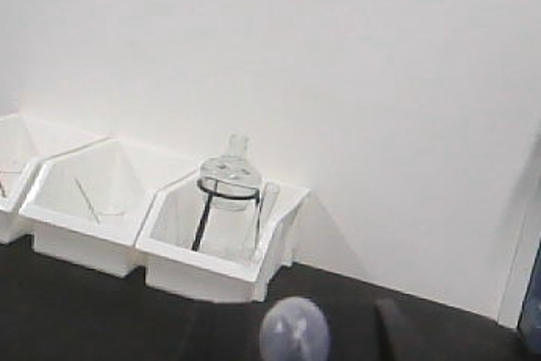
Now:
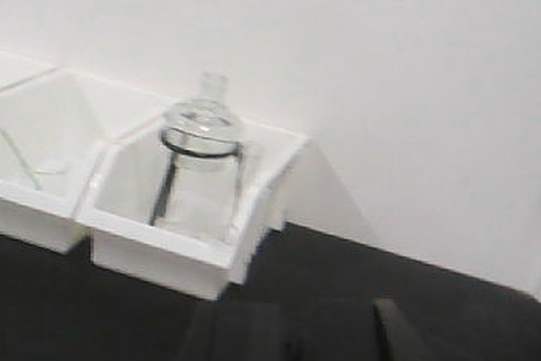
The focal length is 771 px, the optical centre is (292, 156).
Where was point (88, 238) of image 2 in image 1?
[141, 266]
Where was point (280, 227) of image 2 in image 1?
[290, 264]
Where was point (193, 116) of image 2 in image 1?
[223, 167]
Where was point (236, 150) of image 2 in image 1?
[256, 195]
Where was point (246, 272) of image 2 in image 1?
[265, 292]
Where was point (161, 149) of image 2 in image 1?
[199, 193]
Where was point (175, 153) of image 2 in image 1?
[210, 196]
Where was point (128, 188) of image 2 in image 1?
[173, 226]
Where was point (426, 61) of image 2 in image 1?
[403, 130]
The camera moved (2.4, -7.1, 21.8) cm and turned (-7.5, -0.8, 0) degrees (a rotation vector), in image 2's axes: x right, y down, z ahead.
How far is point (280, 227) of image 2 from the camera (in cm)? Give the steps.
Same point in image 1: (290, 264)
Lens distortion: small
Corrected for the turn = (290, 264) rotated by (7.5, 0.8, 0) degrees = (301, 162)
Shift in y = 162 - 227 = -65 px
Pixels from centre = 162 - 156 = 6 px
Depth = (focal length * move down - pixels from centre * move ahead) / shift = (771 * (-7.1) - 6 * 21.8) / (-65) = (-5474.1 - 130.8) / (-65) = -5604.9 / (-65) = 86.2 cm
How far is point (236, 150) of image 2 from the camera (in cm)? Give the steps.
Same point in image 1: (256, 195)
Lens distortion: small
Corrected for the turn = (256, 195) rotated by (7.5, 0.8, 0) degrees = (267, 94)
Shift in y = 94 - 150 = -56 px
Pixels from centre = 94 - 156 = -62 px
Depth = (focal length * move down - pixels from centre * move ahead) / shift = (771 * (-7.1) - (-62) * 21.8) / (-56) = (-5474.1 - (-1351.6)) / (-56) = -4122.5 / (-56) = 73.6 cm
